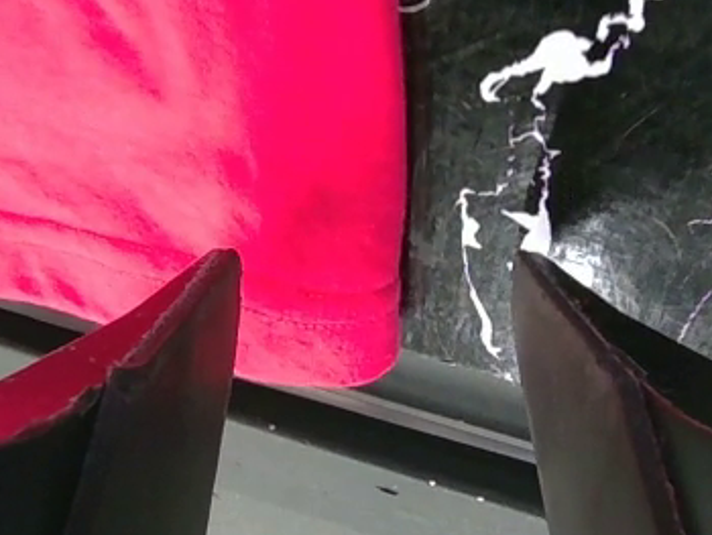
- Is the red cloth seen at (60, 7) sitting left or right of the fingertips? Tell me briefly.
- To line up with the red cloth seen at (60, 7), the gripper must shift left.
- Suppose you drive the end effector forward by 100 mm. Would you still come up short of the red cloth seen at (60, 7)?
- Nope
